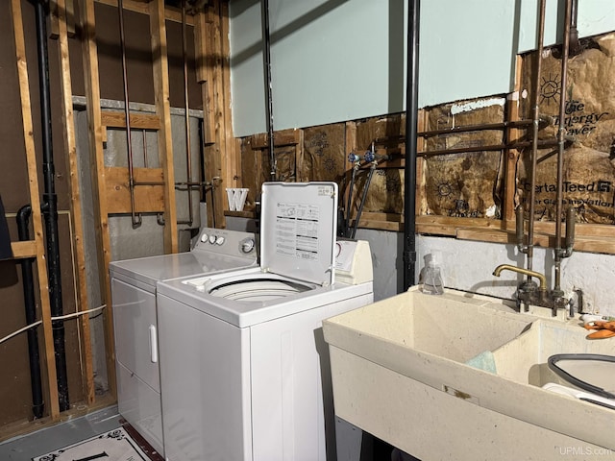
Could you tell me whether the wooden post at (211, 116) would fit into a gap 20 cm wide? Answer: yes
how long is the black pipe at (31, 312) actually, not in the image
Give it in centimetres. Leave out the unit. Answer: 118
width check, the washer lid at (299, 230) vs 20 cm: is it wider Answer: yes
